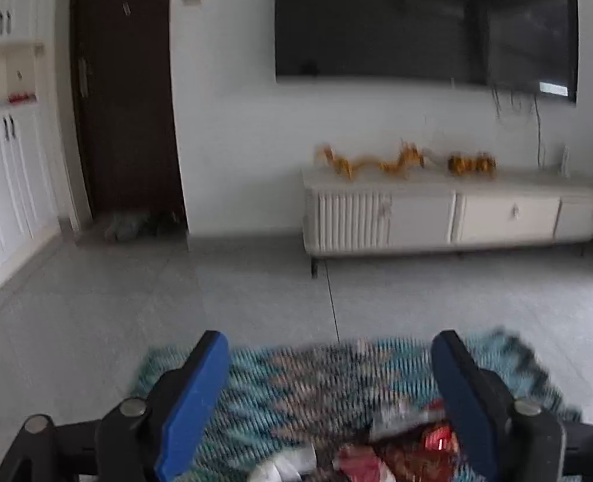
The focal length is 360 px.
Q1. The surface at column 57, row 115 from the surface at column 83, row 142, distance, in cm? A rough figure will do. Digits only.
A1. 30

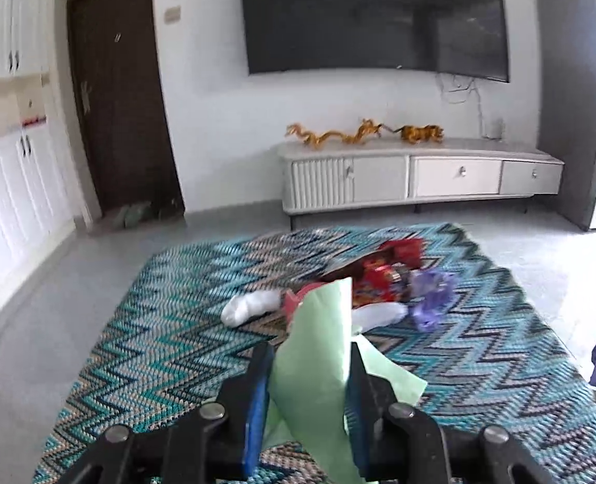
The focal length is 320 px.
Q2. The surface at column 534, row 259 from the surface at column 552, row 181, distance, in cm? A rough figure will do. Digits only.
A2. 80

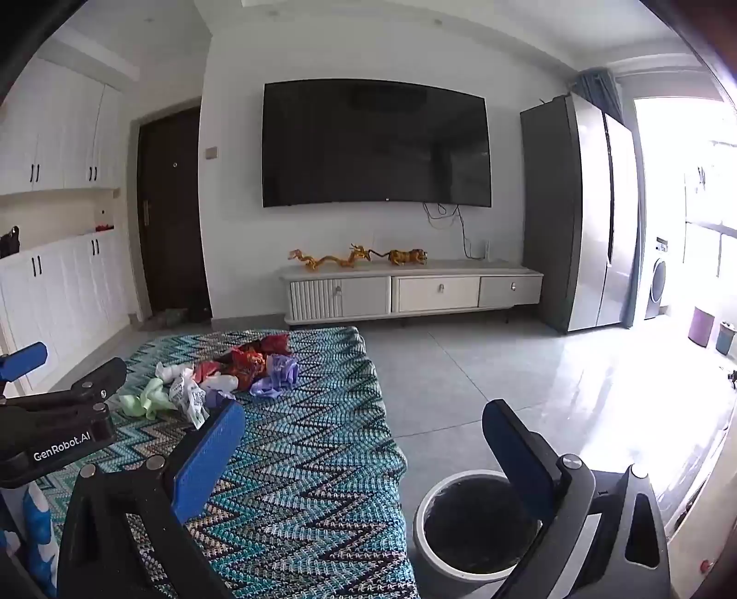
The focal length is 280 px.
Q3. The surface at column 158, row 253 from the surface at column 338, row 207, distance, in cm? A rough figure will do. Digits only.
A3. 186

